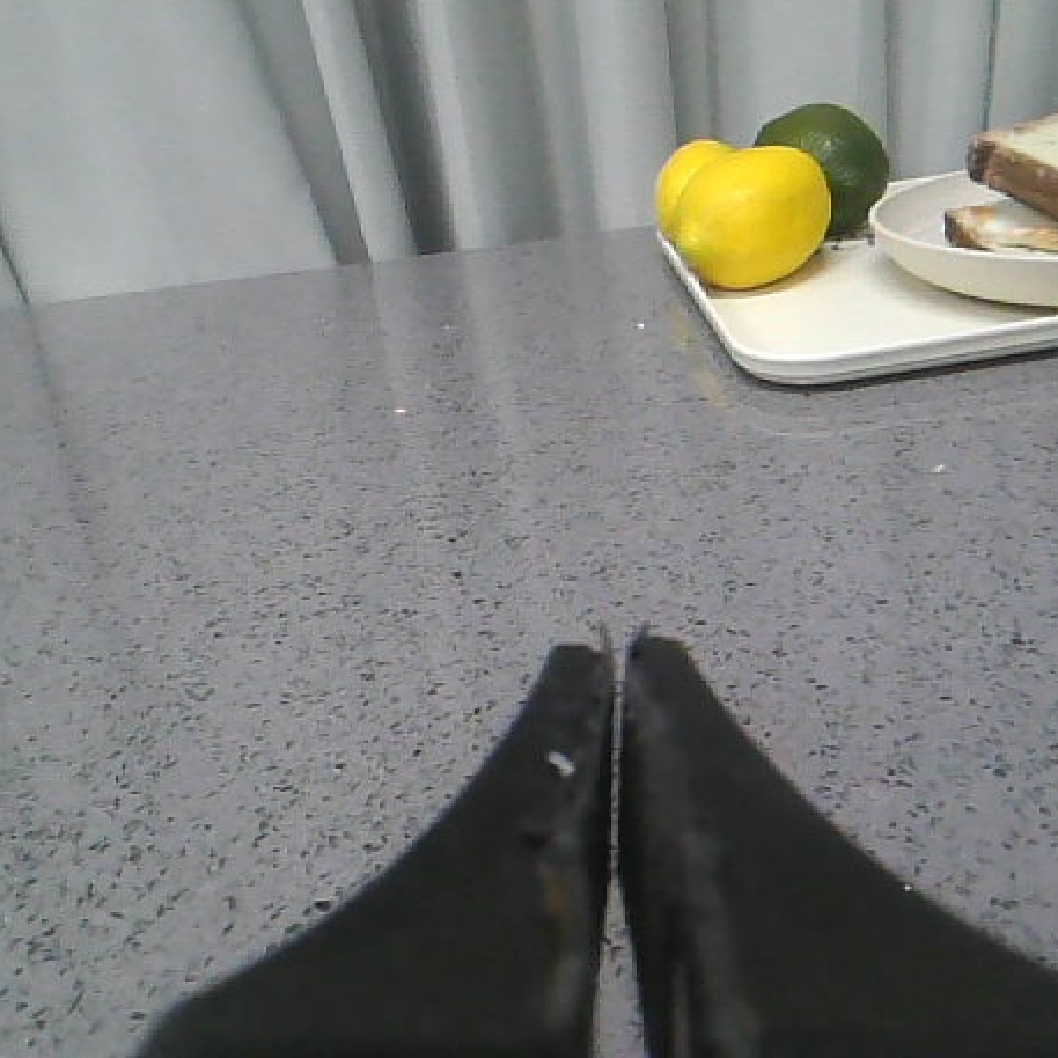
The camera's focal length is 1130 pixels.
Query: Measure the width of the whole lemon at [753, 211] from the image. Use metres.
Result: 0.073 metres
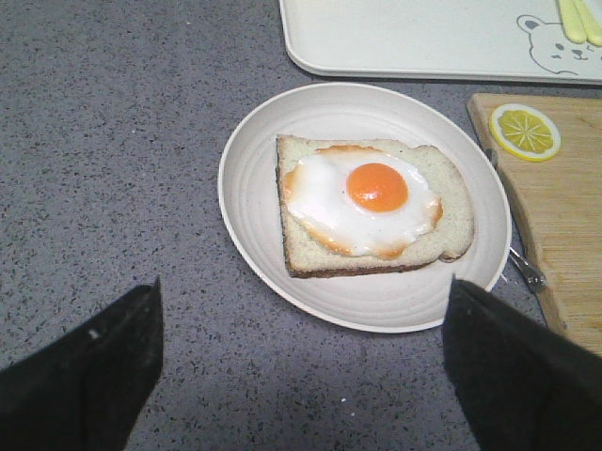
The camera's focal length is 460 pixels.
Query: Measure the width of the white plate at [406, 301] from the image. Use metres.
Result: 0.195 metres
